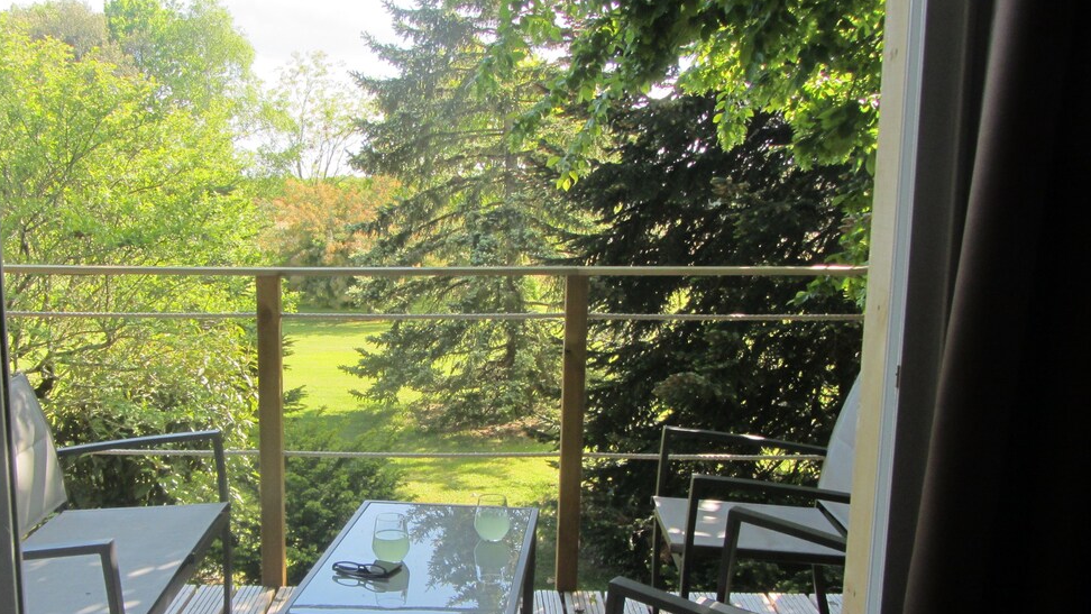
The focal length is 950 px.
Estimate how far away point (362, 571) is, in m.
2.154
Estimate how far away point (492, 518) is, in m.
2.408
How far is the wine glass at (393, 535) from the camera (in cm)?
221.9
